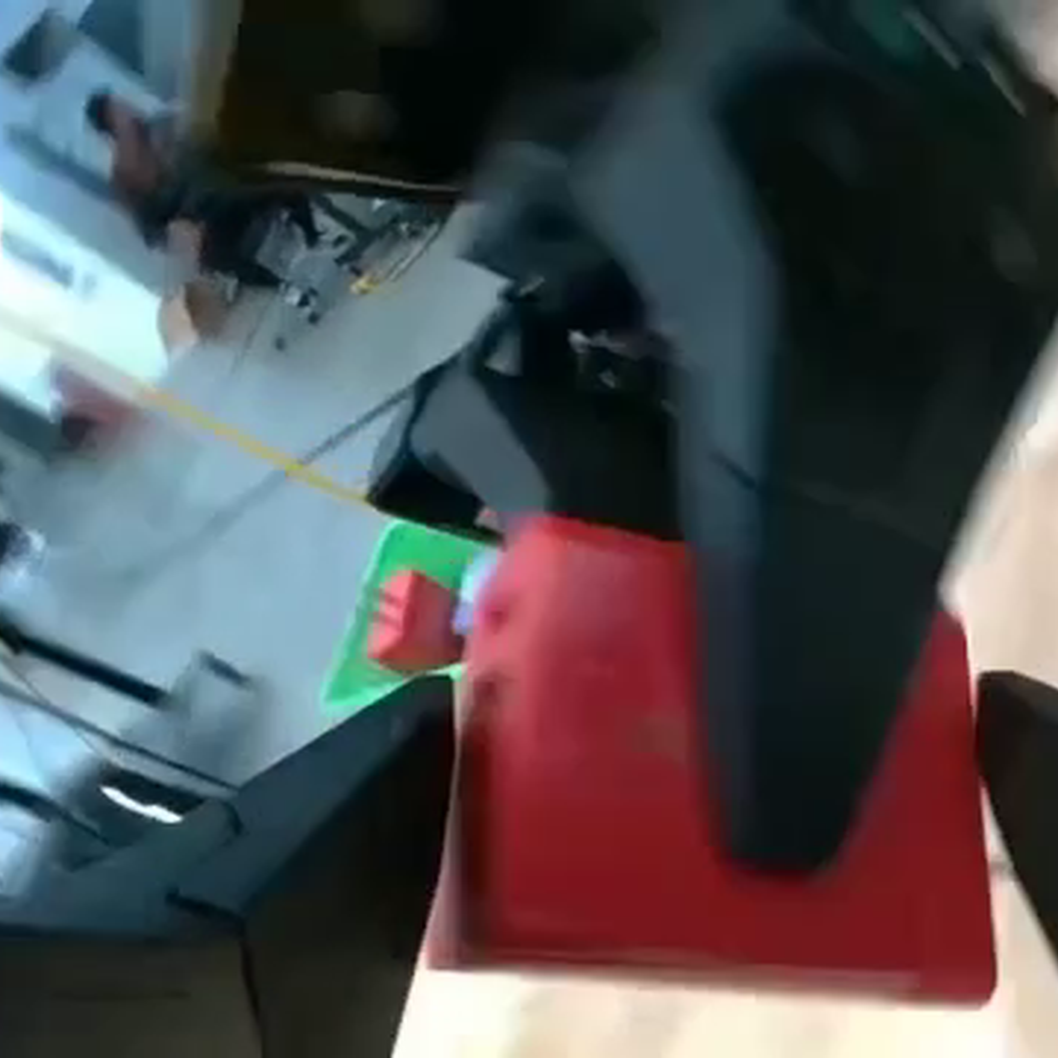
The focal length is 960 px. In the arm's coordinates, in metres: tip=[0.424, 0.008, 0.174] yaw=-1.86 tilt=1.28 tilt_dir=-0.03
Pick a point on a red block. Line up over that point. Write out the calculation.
Red block: pixel (618, 853)
Spot straight below the gripper: (710, 705)
Error right in the image ≈ -0.007 m
Error up in the image ≈ -0.020 m
Image right, in the arm's axes = (cos(yaw), sin(yaw)) = (cos(-1.86), sin(-1.86)) = (-0.285, -0.958)
Image up, in the arm's axes = (-sin(yaw), cos(yaw)) = (0.958, -0.285)
Move = error right · image right + error up · image up = -0.007 · (-0.285, -0.958) + (-0.020) · (0.958, -0.285) = (-0.017, 0.012) m
New position = tip + move = (0.424, 0.008) + (-0.017, 0.012) = (0.407, 0.020) m
Distance to move = √((-0.017)² + 0.012²) = 0.021 m
Lined up already (within 0.02 m)? 0.021 ≥ 0.02, so no
